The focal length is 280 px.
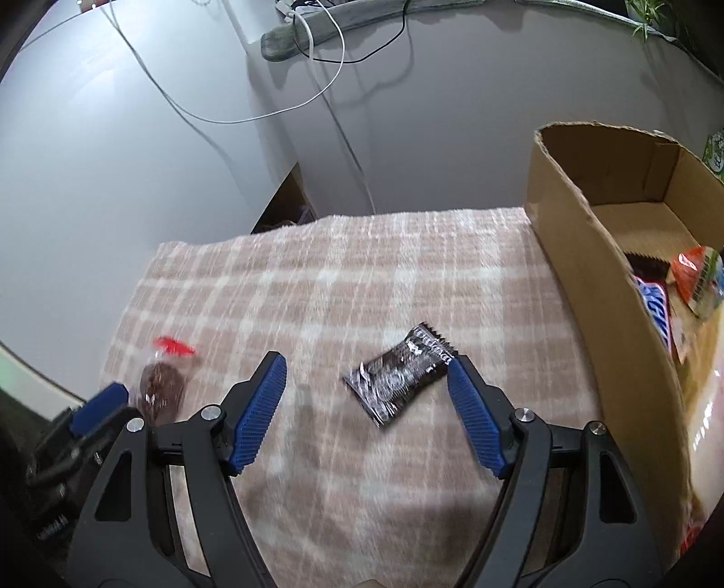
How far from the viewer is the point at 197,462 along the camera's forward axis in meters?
0.051

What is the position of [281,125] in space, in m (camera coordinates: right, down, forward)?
(-0.179, -0.350, 0.521)

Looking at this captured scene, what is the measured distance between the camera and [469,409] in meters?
0.086

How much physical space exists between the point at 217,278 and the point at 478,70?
20.08 inches

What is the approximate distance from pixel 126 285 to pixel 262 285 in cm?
22.1

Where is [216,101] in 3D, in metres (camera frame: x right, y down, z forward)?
(-0.245, -0.306, 0.343)

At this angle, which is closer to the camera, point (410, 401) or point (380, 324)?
point (410, 401)

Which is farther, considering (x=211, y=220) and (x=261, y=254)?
(x=211, y=220)

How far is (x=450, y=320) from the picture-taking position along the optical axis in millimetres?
132

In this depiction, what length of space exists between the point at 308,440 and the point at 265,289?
103 mm

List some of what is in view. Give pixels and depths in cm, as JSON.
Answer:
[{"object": "box", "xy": [584, 253], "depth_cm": 8.4}, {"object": "wrapper", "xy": [401, 373], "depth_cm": 11.4}, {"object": "cloth", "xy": [344, 281], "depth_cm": 16.5}]

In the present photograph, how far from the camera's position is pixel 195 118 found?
1.025 feet

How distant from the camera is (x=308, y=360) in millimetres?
140

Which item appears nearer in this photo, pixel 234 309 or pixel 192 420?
pixel 192 420

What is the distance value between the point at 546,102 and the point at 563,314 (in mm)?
489

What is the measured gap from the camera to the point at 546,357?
0.347 feet

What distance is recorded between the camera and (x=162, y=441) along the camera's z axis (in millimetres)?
59

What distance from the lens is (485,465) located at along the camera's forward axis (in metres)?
0.067
